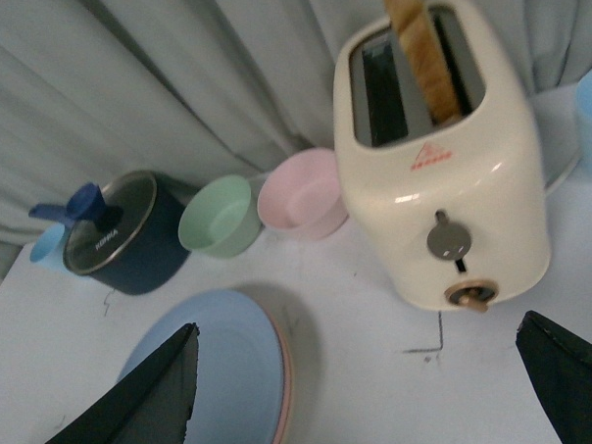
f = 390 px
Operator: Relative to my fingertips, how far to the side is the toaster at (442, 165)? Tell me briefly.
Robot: Just about 3 inches to the right.
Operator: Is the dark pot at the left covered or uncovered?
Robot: The dark pot is covered with a lid.
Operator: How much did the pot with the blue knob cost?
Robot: Can't tell from the photo.
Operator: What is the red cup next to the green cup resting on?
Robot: The cup next to the green one is pink, not red, and it rests on the white tabletop.
